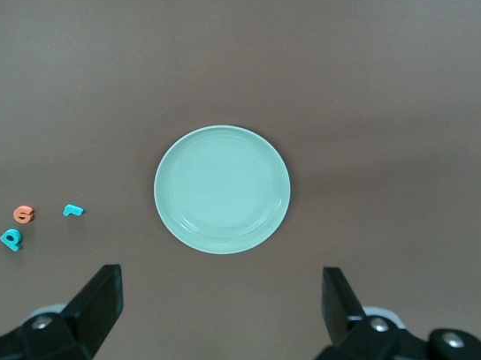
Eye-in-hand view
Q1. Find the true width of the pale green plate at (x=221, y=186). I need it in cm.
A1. 19.7 cm

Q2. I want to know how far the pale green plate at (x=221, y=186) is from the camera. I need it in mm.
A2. 520 mm

